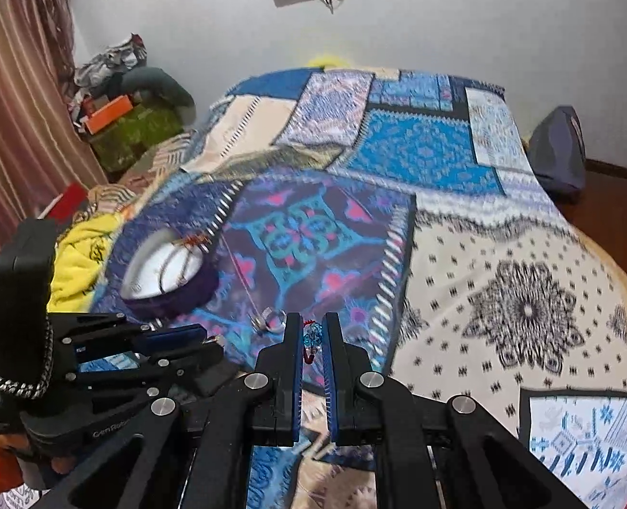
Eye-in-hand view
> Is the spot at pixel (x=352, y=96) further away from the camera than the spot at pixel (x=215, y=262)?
Yep
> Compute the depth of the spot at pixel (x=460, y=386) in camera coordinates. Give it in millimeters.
151
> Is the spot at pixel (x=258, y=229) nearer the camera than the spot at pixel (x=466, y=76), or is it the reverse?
spot at pixel (x=258, y=229)
